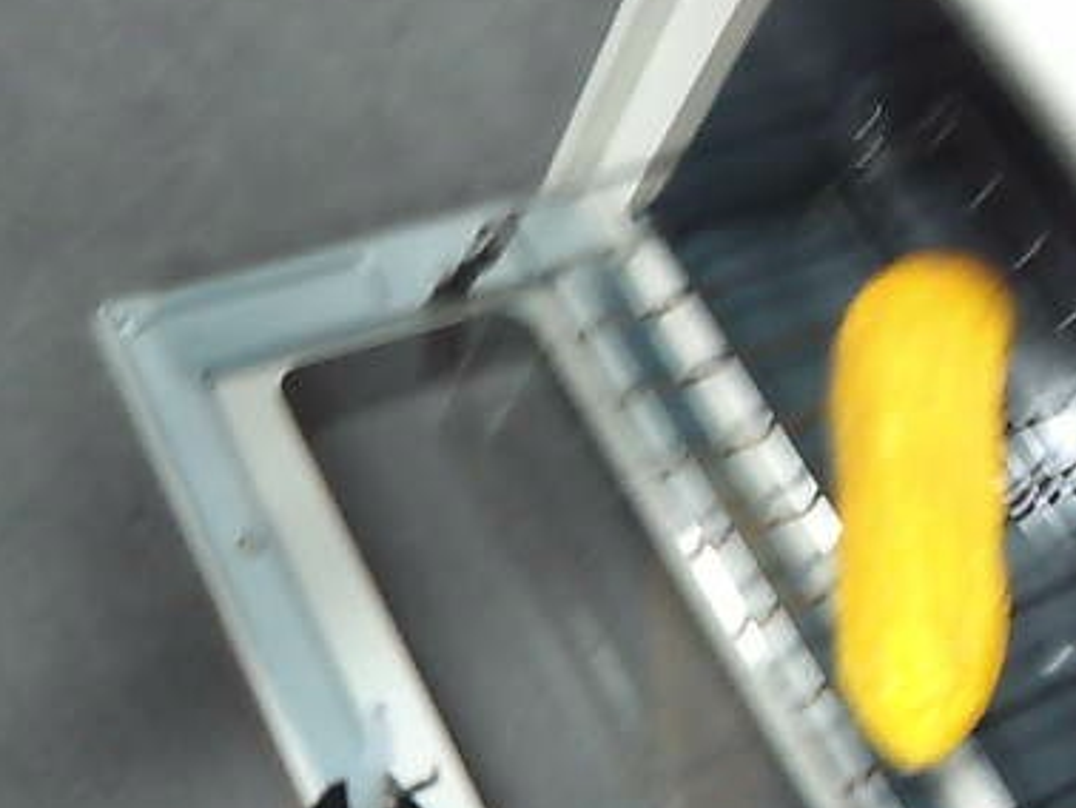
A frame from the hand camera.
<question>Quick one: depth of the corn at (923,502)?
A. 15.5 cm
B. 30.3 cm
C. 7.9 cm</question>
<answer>B</answer>
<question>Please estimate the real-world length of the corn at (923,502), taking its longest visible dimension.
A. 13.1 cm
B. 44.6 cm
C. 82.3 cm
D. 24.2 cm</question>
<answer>A</answer>
